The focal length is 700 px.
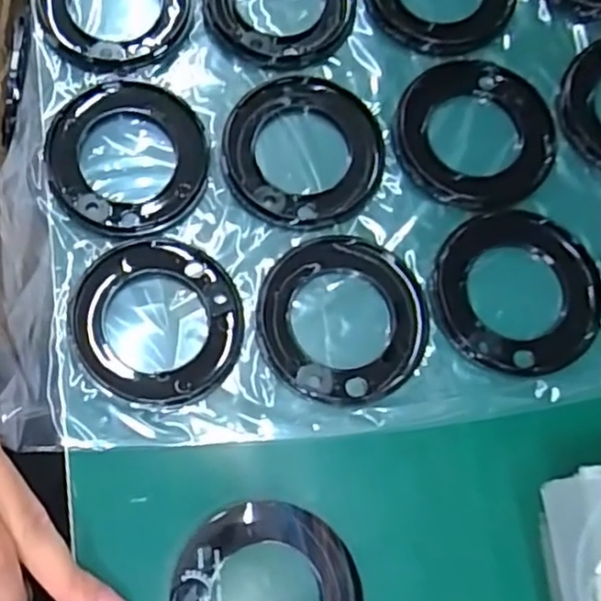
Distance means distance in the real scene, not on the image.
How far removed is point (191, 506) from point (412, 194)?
0.180m

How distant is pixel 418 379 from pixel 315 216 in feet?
0.294

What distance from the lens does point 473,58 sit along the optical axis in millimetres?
369

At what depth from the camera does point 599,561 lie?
28.7cm

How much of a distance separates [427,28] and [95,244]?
0.676ft

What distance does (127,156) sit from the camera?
332mm

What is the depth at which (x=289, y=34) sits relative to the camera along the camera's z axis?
1.175 ft

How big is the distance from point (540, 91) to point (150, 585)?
11.93 inches

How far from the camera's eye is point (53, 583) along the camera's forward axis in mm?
264

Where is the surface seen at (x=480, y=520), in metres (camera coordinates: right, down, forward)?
(0.077, 0.096, 0.316)

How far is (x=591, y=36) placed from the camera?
382mm

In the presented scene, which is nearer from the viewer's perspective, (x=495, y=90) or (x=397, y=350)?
(x=397, y=350)

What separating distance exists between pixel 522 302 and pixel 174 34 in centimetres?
21.2

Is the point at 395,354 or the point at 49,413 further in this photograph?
the point at 395,354

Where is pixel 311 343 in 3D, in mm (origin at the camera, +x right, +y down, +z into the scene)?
(4, 20, 322)

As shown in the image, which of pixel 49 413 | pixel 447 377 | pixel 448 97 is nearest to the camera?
pixel 49 413

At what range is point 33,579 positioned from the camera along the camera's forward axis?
26.3 centimetres

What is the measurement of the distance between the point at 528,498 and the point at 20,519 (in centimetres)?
21.8

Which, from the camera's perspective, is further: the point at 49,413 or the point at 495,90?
the point at 495,90

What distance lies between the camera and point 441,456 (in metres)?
0.318

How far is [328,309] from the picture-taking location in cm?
32.7

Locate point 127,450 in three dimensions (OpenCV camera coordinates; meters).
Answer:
(-0.076, 0.066, 0.298)

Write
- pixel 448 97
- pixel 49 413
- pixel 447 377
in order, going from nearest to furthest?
pixel 49 413 < pixel 447 377 < pixel 448 97
